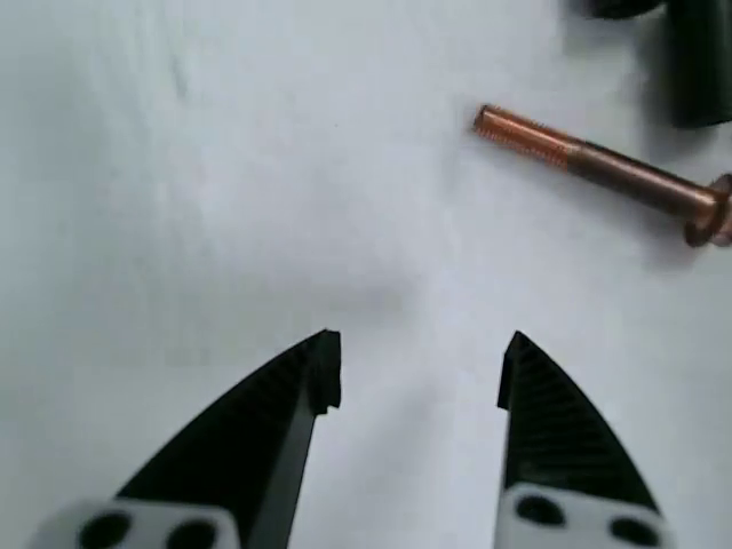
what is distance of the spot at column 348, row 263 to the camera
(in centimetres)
Roughly 16.3cm from the viewpoint.

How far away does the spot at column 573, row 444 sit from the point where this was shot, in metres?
About 0.090m.

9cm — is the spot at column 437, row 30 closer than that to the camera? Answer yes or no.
No.

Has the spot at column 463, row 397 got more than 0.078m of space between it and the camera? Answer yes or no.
Yes.

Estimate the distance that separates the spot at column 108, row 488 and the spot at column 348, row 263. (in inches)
Just about 4.6in.

